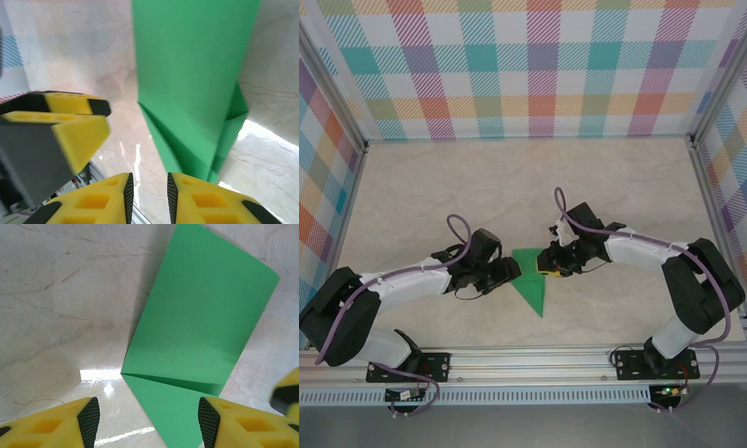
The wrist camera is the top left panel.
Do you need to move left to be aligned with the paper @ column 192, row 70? No
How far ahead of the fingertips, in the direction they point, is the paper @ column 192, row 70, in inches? 2.2 inches
